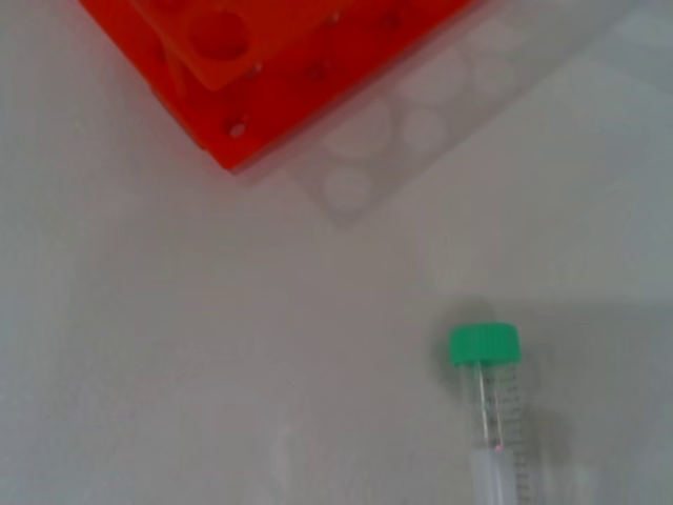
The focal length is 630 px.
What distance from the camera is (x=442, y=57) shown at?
24.6cm

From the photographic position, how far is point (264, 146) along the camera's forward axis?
220mm

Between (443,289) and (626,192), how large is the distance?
3.14 inches

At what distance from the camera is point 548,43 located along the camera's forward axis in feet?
0.829

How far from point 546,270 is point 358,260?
0.214 ft

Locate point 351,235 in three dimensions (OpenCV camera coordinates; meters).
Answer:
(0.003, -0.006, 0.218)

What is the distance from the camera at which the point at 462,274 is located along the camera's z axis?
0.217 metres

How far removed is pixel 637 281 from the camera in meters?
0.222

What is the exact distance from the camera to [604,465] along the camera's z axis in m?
0.200

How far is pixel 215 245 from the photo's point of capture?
0.695ft

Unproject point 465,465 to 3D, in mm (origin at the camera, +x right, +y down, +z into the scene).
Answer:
(37, 65, 196)

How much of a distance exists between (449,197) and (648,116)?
0.087 metres

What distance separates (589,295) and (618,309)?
0.035 feet

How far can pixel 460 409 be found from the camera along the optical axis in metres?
0.202
